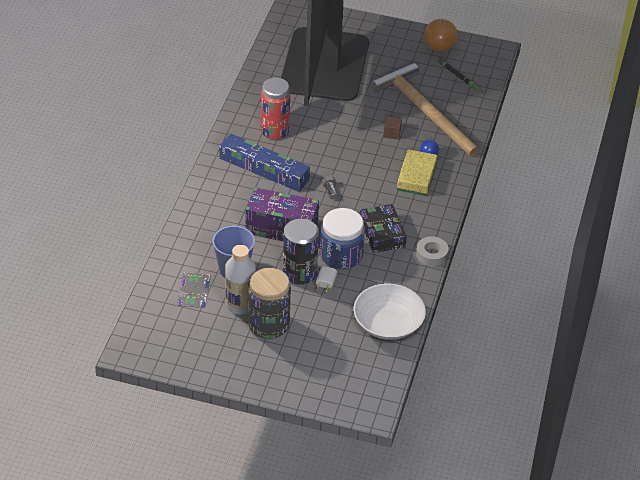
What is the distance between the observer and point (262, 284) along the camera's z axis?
3343mm

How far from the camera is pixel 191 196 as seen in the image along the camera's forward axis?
3.669 metres

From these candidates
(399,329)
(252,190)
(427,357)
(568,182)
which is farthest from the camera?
(568,182)

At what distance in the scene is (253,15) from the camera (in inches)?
205.07

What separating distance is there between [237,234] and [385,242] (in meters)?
0.292

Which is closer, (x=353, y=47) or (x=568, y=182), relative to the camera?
(x=353, y=47)

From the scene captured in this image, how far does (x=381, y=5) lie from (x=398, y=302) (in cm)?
195.7

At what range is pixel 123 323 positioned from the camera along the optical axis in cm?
342.6

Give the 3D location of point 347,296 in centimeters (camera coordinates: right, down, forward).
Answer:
(5.3, 10.8, 349.2)

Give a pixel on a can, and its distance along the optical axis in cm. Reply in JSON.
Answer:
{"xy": [300, 251], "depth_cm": 343.8}

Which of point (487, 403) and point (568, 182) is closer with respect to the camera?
point (487, 403)

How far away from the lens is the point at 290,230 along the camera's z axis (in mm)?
3440

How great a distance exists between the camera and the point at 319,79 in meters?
3.917

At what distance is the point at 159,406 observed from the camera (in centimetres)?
420.2

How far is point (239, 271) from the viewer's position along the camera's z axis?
337.5cm

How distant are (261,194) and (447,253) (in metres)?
0.382

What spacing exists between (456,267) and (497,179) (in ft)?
1.127

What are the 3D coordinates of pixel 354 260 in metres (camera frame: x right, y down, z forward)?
(0.067, 0.040, 3.528)
